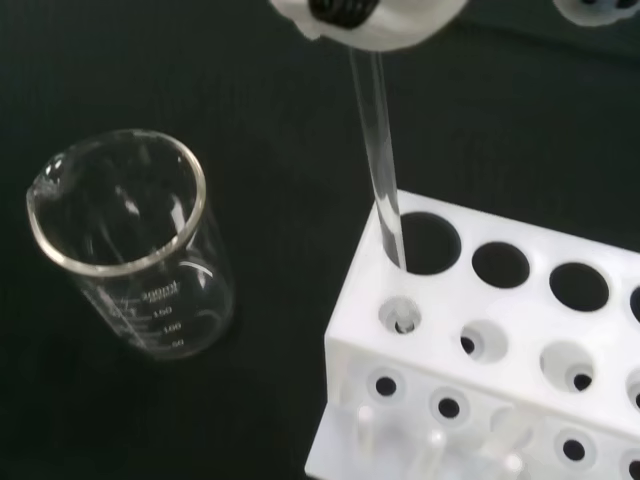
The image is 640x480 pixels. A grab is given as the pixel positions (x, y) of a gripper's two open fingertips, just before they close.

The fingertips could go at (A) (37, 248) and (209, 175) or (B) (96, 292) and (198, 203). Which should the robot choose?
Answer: A

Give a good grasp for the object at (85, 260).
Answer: [[35, 282], [232, 190]]

